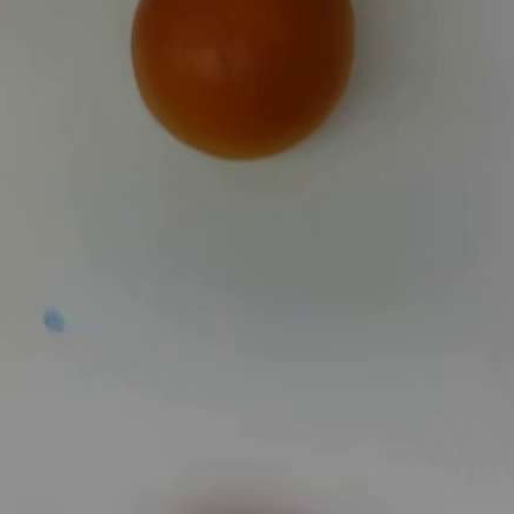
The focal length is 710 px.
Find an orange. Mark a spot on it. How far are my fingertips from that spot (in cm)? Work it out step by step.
Where the fingertips would meet: at (243, 417), depth ≈ 12.0 cm
Orange: at (242, 51), depth ≈ 19.5 cm
Forward = object depth - fingertip depth = 19.5 - 12.0 = 7.5 cm
Right of the fingertips ≈ 0.3 cm
Down from the fingertips ≈ -8.0 cm
Distance = √(forward² + right² + down²) = √(7.5² + 0.3² + (-8.0)²) = 11.0 cm
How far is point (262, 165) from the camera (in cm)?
24.8
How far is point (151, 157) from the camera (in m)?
0.250
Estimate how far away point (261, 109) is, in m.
0.199
